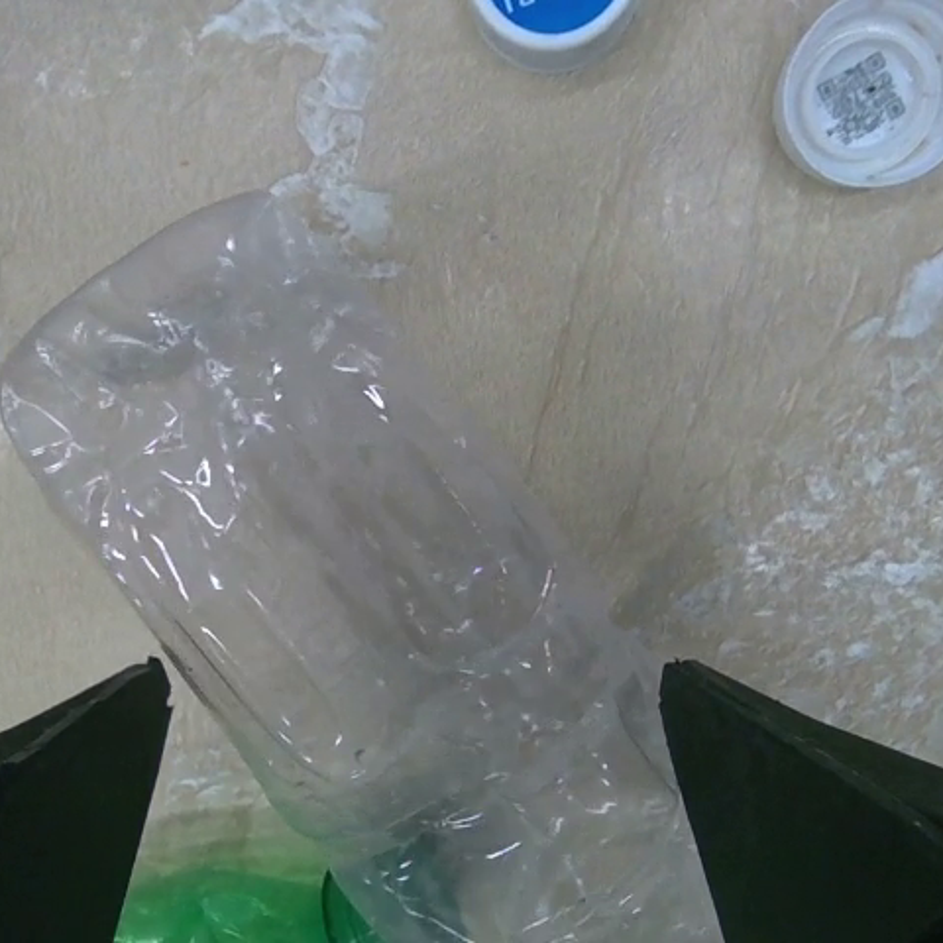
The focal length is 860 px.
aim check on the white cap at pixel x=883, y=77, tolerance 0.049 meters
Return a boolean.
false
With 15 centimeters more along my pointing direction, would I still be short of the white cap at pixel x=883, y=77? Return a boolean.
false
